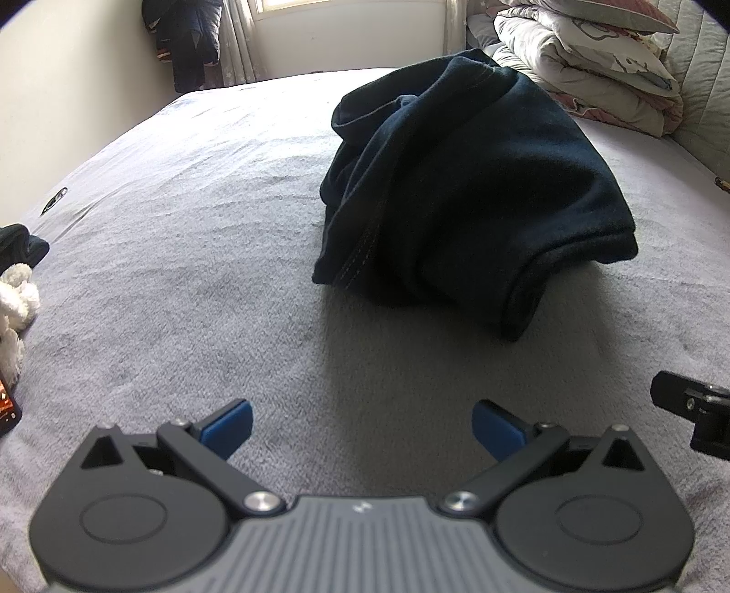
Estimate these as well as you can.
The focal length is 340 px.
farther one between the point at (390, 96) and the point at (472, 420):
point at (390, 96)
straight-line distance the point at (472, 420) to the point at (572, 442) (cm):
6
3D distance between the point at (572, 373) and the point at (390, 96) (cm):
27
